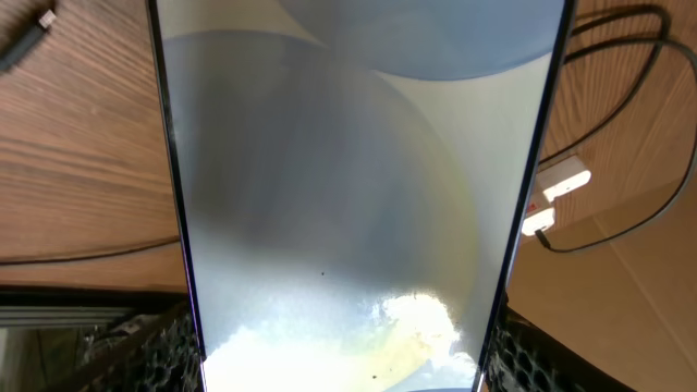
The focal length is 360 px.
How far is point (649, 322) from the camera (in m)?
0.648
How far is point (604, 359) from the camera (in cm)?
66.6
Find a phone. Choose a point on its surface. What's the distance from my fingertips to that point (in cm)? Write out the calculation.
Where the fingertips would meet: pixel (346, 321), depth ≈ 9.5 cm
Phone: pixel (356, 108), depth ≈ 6.9 cm
Forward = object depth − fingertip depth = 6.9 − 9.5 = -2.6 cm
Right of the fingertips ≈ 0.2 cm
Down from the fingertips ≈ -5.1 cm
Straight-line distance = √(forward² + right² + down²) = √((-2.6)² + 0.2² + (-5.1)²) = 5.7 cm
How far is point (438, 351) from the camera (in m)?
0.087
